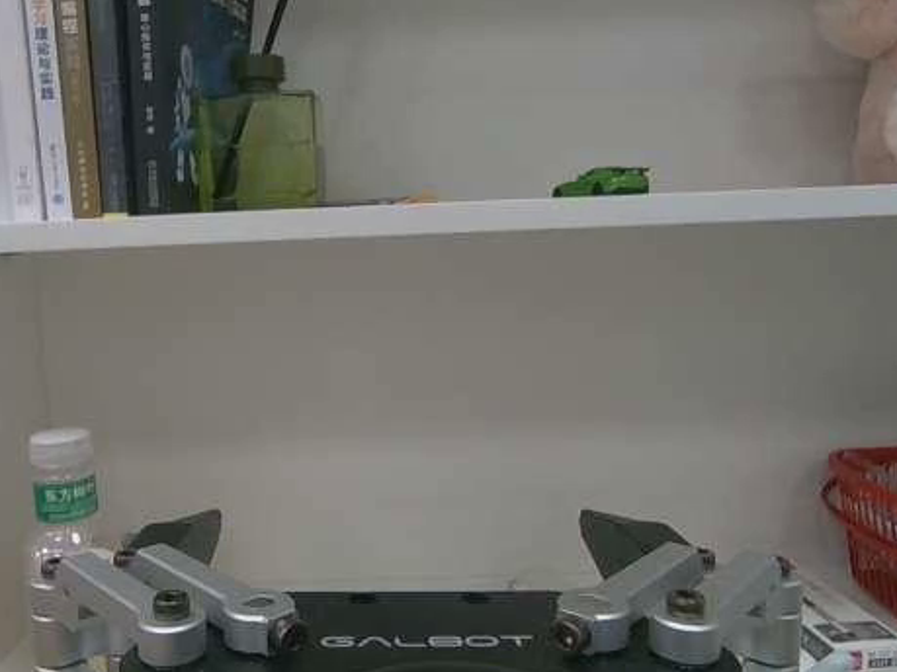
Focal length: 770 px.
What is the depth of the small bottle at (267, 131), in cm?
57.3
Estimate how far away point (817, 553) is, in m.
0.73
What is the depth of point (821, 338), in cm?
70.2
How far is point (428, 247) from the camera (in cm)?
69.8
